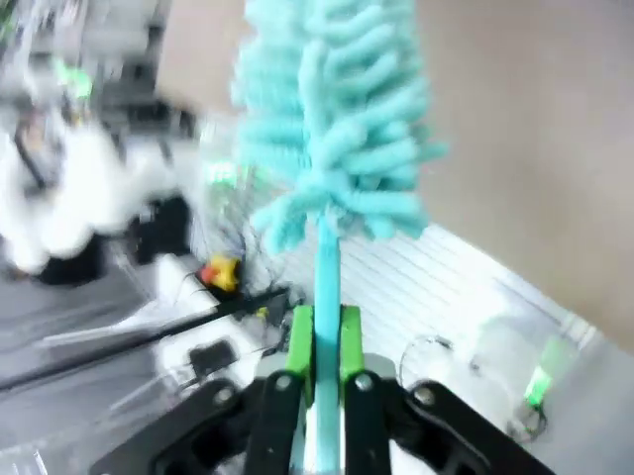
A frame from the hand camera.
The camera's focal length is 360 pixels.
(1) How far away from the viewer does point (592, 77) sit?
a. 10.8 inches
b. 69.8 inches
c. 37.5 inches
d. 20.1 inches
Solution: a. 10.8 inches
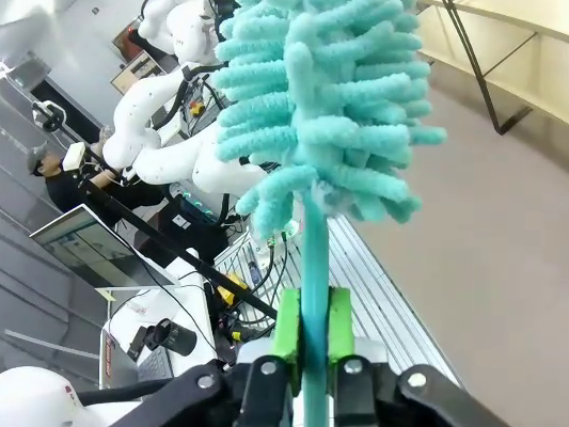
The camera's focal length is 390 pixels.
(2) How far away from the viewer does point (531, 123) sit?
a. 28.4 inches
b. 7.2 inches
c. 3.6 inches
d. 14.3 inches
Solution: a. 28.4 inches
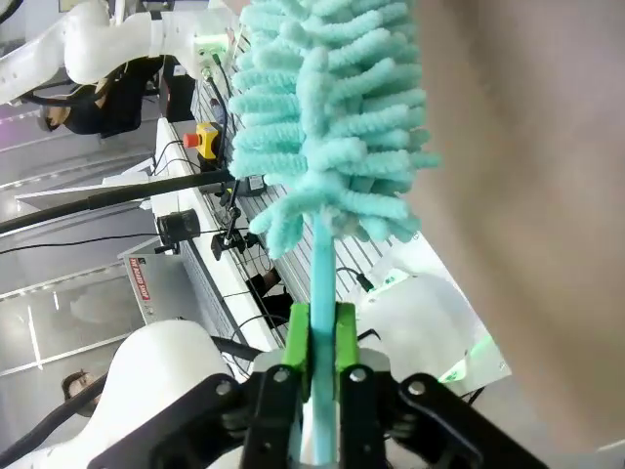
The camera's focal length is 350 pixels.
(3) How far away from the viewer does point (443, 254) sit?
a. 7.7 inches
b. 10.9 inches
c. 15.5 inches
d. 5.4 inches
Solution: b. 10.9 inches
